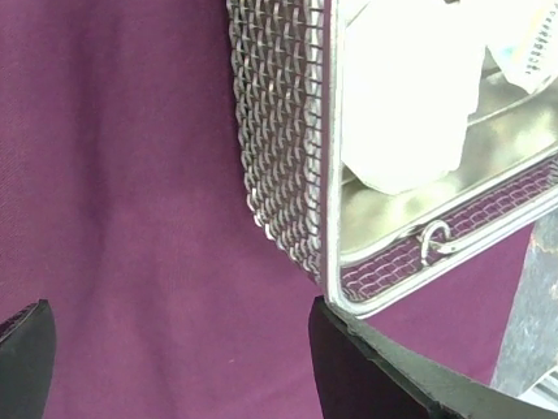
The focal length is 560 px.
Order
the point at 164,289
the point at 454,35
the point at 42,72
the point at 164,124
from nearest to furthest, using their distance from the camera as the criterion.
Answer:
the point at 42,72, the point at 164,124, the point at 164,289, the point at 454,35

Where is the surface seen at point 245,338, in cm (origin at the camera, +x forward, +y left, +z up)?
(29.2, 1.8, -6.8)

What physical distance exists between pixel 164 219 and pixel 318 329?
0.105 m

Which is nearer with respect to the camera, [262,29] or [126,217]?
[262,29]

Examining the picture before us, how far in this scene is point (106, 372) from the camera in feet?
0.784

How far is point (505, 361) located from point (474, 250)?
13.12 inches

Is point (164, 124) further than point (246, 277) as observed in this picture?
No

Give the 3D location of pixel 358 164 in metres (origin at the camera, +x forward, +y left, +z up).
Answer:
(0.256, -0.033, 0.019)

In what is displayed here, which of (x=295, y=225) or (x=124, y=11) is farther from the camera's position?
(x=295, y=225)

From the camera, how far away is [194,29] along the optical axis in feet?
0.667

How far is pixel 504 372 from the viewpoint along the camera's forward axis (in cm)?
55.7

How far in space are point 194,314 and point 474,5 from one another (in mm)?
185

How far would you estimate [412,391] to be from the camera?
8.9 centimetres

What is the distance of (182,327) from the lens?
0.259 m

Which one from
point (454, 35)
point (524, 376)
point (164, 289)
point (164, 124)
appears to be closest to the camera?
point (164, 124)

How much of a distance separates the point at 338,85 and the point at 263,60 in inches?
1.44

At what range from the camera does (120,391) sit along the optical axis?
9.79 inches

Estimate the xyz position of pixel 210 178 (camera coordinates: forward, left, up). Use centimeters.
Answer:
(23.5, 2.9, 1.3)

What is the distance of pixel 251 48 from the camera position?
0.651 ft

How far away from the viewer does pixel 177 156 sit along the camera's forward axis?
8.65 inches

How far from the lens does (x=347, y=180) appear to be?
0.895ft

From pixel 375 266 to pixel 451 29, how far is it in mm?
108

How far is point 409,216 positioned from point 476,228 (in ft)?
0.095
